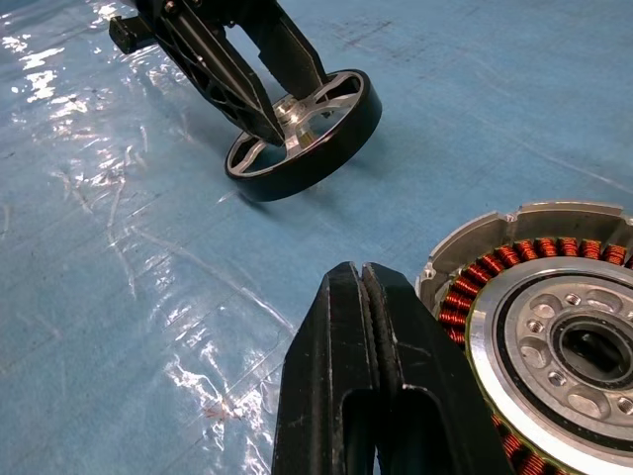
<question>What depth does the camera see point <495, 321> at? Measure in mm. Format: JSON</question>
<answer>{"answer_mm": 109}</answer>
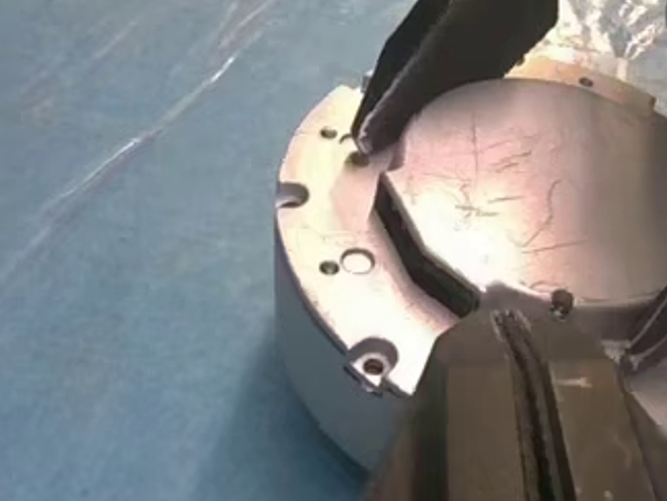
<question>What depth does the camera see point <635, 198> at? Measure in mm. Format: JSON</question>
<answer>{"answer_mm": 136}</answer>
